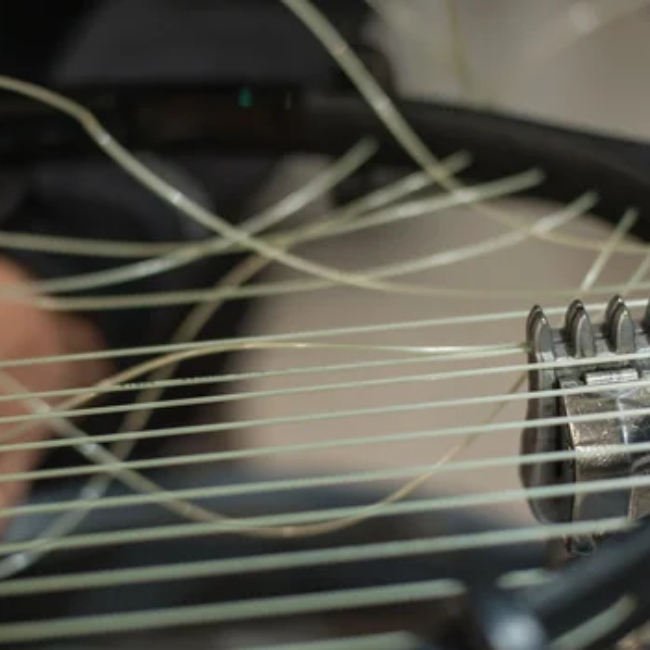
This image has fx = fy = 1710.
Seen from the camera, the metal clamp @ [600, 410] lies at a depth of 33.7 centimeters.
